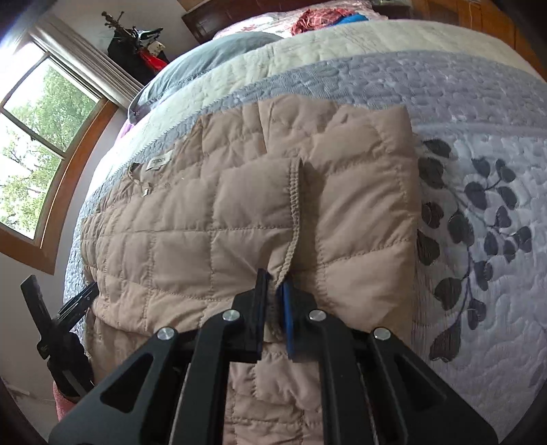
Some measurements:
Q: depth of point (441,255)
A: About 0.105 meters
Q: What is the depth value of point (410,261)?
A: About 0.090 meters
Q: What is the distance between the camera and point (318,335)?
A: About 0.072 meters
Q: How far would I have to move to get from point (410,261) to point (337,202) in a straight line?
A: About 0.052 meters
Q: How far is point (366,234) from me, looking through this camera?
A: About 0.102 meters
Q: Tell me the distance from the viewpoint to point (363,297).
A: About 0.093 meters
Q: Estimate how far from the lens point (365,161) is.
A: About 0.112 meters
